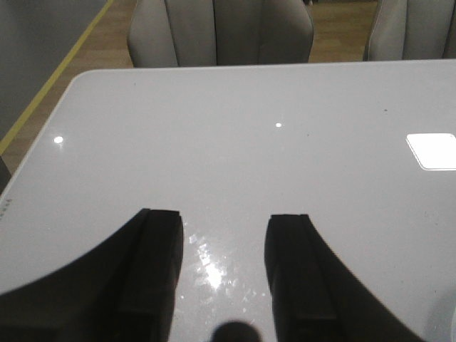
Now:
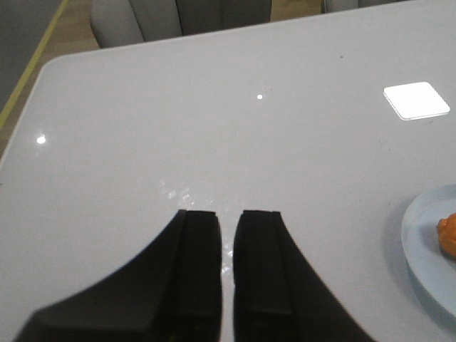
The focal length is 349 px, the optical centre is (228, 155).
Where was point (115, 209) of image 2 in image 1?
hidden
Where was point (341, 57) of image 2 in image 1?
[380, 109]
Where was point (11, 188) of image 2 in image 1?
[19, 203]
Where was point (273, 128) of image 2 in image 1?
[303, 178]
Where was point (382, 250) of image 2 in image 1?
out of view
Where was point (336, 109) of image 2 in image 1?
[372, 166]
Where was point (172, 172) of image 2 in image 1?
[189, 211]
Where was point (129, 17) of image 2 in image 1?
[165, 38]
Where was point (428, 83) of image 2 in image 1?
out of view
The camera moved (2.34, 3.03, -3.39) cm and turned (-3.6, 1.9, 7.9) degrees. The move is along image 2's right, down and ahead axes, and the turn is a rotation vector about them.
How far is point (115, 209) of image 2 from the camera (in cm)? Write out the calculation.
Same point in image 1: hidden, so can't triangulate
Depth by eye ≈ 48.5 cm
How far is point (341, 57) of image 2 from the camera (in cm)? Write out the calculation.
Same point in image 1: (380, 109)
Lens distortion: small
Corrected for the turn = (380, 109) rotated by (3.6, -1.9, -7.9) degrees = (359, 68)
Parallax in x = 359 - 341 = 18 px
Pixels from centre = 359 - 228 = 131 px
Depth = (focal length * move right - pixels from centre * move ahead) / parallax = (349 * 2.34 - 131 * (-3.39)) / 18 = (816.66 - (-444.09)) / 18 = 1260.75 / 18 = 70.0 cm
